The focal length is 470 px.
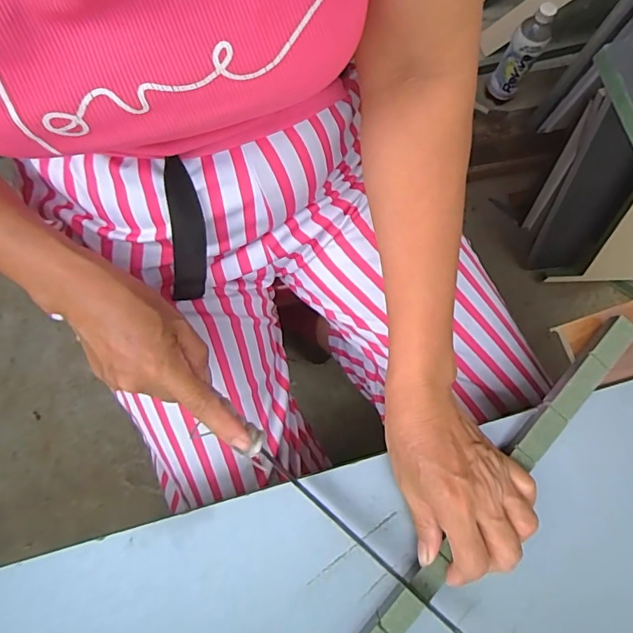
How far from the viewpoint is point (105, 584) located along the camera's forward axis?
0.363 meters

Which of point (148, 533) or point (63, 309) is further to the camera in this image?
point (148, 533)

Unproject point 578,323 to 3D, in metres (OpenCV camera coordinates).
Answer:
(0.208, 0.004, 0.378)

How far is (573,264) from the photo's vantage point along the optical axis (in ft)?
3.022

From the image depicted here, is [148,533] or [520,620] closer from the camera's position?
[148,533]

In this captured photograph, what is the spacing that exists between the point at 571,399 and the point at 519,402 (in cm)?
9.9

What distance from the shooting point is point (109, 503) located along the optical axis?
0.904 metres

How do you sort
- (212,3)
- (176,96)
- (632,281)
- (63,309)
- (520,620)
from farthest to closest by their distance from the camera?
(632,281), (520,620), (63,309), (176,96), (212,3)

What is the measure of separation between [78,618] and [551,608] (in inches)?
15.75

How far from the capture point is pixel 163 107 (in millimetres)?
212

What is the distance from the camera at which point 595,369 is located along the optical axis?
13.62 inches

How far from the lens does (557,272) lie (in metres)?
0.939

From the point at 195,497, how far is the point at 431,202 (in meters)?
0.324

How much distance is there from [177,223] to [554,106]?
83.4 centimetres

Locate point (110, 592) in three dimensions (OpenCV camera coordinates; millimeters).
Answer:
(-151, 200, 364)

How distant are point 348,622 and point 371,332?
0.739ft

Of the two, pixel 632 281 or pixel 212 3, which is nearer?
pixel 212 3

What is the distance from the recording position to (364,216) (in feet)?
1.340

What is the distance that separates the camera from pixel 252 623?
36.0 centimetres

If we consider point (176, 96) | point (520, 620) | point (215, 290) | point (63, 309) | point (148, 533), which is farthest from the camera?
point (520, 620)

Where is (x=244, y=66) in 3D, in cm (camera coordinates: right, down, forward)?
(-3.3, -11.3, 20.4)

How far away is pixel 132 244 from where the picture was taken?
351 millimetres

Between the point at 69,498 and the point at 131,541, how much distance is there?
719 millimetres
